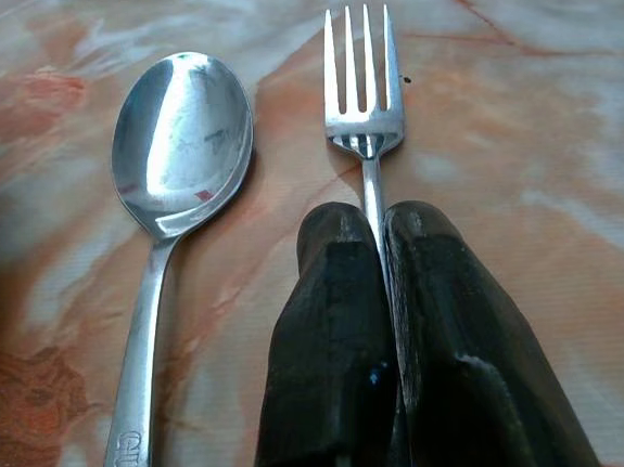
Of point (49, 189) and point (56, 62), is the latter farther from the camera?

Yes

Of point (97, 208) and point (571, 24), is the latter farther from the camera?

Yes

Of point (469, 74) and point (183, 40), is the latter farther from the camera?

Yes

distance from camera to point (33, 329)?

Seen from the camera, point (33, 329) lies at a depth of 10.8 cm.

